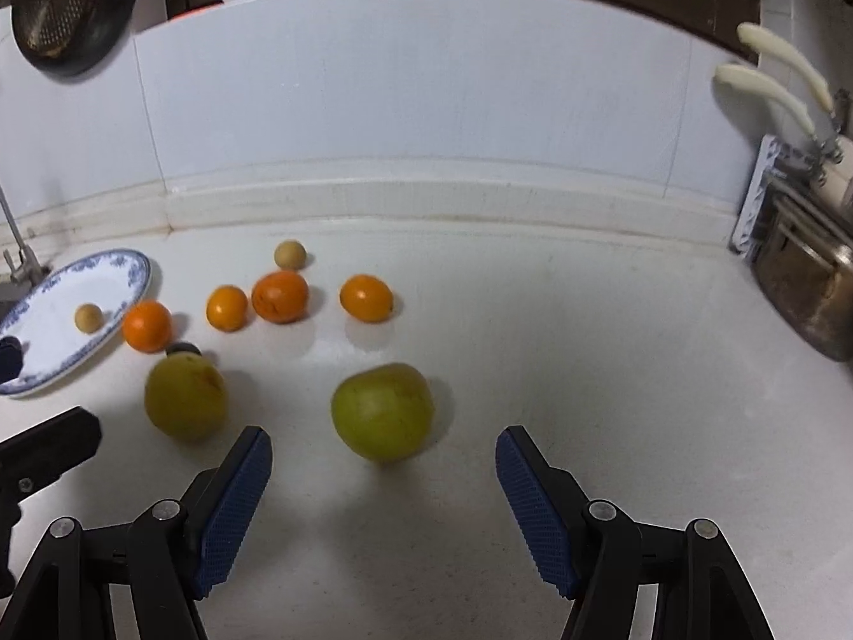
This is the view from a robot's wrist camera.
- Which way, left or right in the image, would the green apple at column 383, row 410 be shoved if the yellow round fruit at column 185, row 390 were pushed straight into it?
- Right.
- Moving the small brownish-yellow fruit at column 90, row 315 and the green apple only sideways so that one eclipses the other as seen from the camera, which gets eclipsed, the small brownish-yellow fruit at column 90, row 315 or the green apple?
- The small brownish-yellow fruit.
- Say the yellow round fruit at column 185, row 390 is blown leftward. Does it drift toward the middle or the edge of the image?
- The edge.
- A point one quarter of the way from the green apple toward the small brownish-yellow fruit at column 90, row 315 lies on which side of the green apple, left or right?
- Left.
